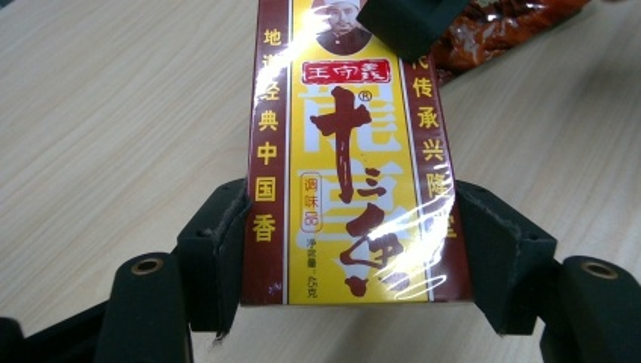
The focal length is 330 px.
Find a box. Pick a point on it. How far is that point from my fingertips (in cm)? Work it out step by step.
Where the fingertips would meet: pixel (348, 203), depth ≈ 11.4 cm
Box: pixel (354, 233), depth ≈ 7.9 cm
Ahead = object depth − fingertip depth = 7.9 − 11.4 = -3.5 cm
Right of the fingertips ≈ -0.1 cm
Down from the fingertips ≈ 0.5 cm
Straight-line distance = √(ahead² + right² + down²) = √((-3.5)² + (-0.1)² + 0.5²) = 3.5 cm
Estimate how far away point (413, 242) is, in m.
0.079
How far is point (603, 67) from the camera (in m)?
0.176
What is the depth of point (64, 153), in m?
0.218
